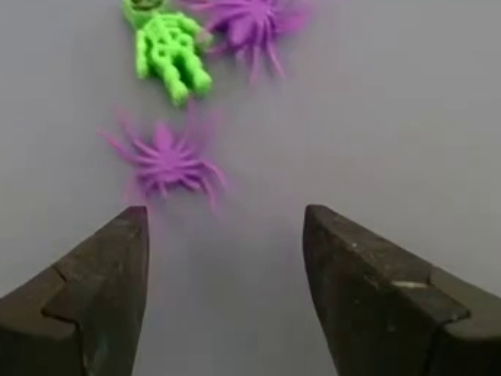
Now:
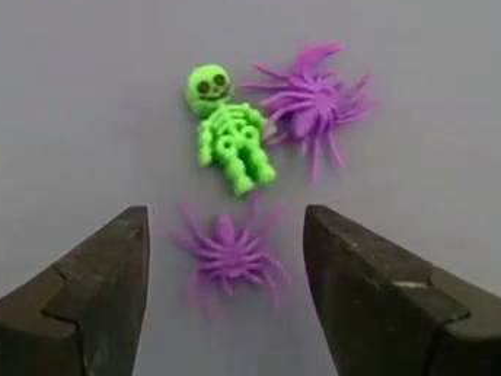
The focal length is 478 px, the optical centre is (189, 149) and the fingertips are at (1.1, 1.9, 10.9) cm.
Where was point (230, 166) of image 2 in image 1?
[165, 74]
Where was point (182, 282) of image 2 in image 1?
[119, 188]
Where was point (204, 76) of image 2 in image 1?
out of view
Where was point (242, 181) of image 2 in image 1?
[177, 87]
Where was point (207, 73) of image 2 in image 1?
out of view
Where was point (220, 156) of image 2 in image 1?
[155, 65]
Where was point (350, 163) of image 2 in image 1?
[289, 73]
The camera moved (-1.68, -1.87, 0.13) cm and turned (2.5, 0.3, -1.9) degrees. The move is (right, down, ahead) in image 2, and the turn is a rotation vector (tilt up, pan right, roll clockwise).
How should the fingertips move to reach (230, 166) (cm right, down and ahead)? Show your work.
In image 1: (165, 74)
Lens distortion: small
Corrected for the turn = (165, 74) rotated by (-2.5, -0.3, 1.9) degrees = (165, 94)
Parallax in y = 94 − 166 = -72 px
Pixels from centre = 94 − 149 = -55 px
Depth = (focal length × move down − pixels from centre × move ahead) ÷ parallax = (478 × (-1.87) − (-55) × 0.13) ÷ (-72) = (-893.86 − (-7.15)) ÷ (-72) = -886.71 ÷ (-72) = 12.3 cm
Right of the camera = (x − centre x) × depth ÷ focal length = (230 − 189) × 12.3 ÷ 478 = 1.1 cm
Down from the camera = (y − centre y) × depth ÷ focal length = (166 − 149) × 12.3 ÷ 478 = 0.4 cm
From the fingertips = (right, down, depth) − fingertips = (1.1, 0.4, 12.3) − (1.1, 1.9, 10.9) = (0.0, -1.5, 1.4) cm
Between the fingers? no
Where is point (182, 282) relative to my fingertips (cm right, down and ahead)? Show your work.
In image 1: (119, 188)
Lens distortion: small
Corrected for the turn = (119, 188) rotated by (-2.5, -0.3, 1.9) degrees = (115, 207)
Parallax in y = 207 − 282 = -75 px
Pixels from centre = 207 − 149 = 58 px
Depth = (focal length × move down − pixels from centre × move ahead) ÷ parallax = (478 × (-1.87) − 58 × 0.13) ÷ (-75) = (-893.86 − 7.54) ÷ (-75) = -901.4 ÷ (-75) = 12.0 cm
Right of the camera = (x − centre x) × depth ÷ focal length = (182 − 189) × 12.0 ÷ 478 = -0.2 cm
Down from the camera = (y − centre y) × depth ÷ focal length = (282 − 149) × 12.0 ÷ 478 = 3.3 cm
From the fingertips = (right, down, depth) − fingertips = (-0.2, 3.3, 12.0) − (1.1, 1.9, 10.9) = (-1.3, 1.4, 1.1) cm
Between the fingers? maybe
